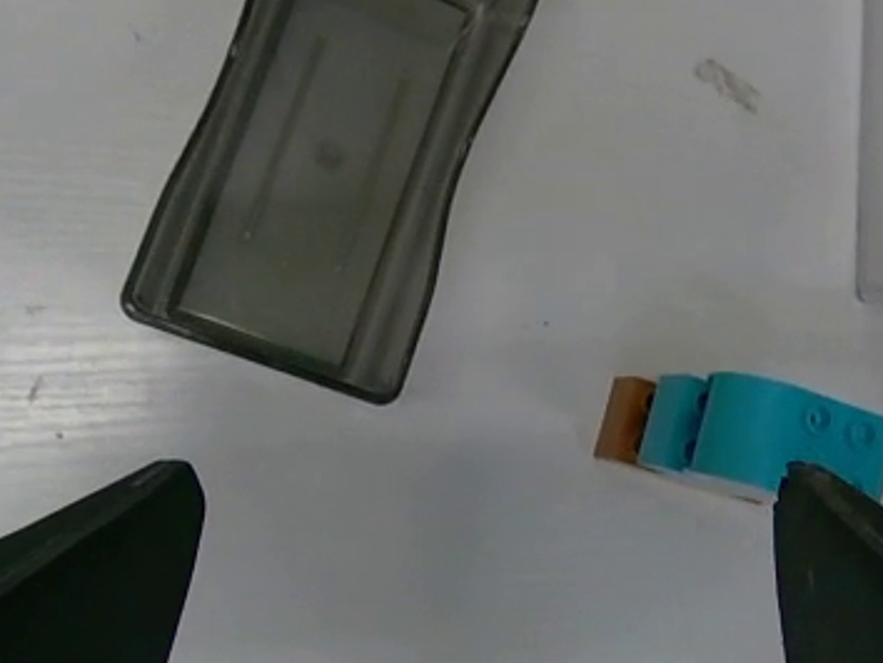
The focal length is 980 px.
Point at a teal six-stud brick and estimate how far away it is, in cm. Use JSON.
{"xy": [732, 427], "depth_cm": 28.7}
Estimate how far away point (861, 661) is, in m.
0.107
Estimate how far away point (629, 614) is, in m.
0.368
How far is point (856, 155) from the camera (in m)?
0.402
